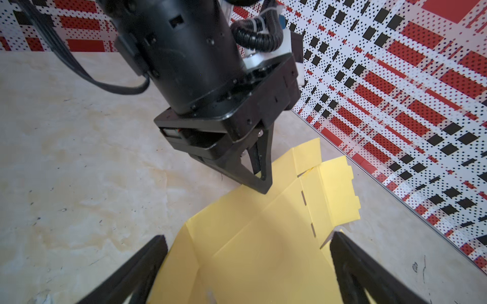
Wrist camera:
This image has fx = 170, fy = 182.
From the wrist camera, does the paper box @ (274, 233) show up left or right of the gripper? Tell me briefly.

The answer is right.

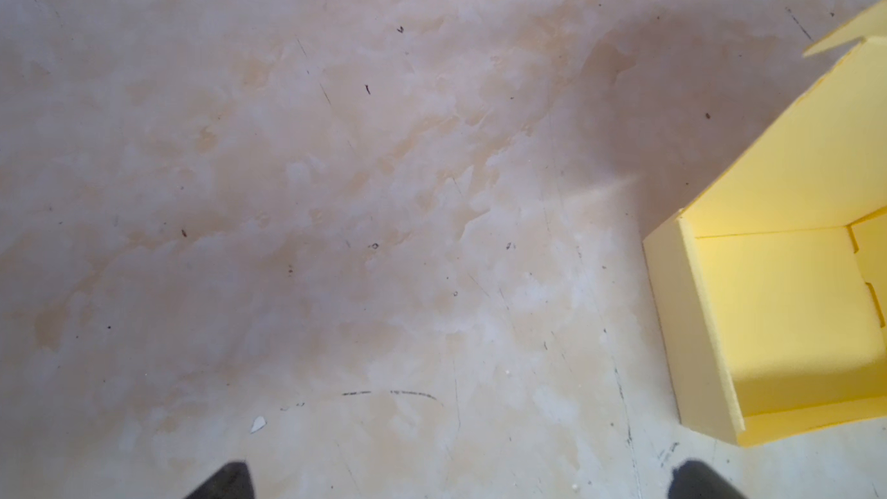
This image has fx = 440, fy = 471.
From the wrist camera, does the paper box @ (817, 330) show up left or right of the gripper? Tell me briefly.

The answer is right.

